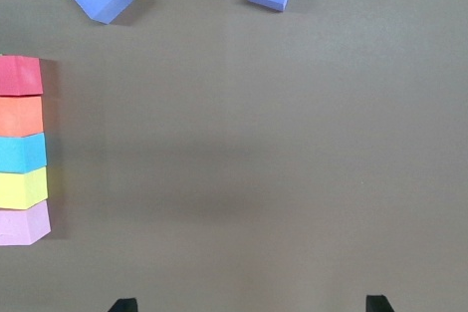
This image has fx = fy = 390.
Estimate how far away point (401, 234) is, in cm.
69.7
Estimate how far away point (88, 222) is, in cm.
70.1
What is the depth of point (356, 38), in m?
0.625
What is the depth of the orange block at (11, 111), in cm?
61.0
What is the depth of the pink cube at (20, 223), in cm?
66.9
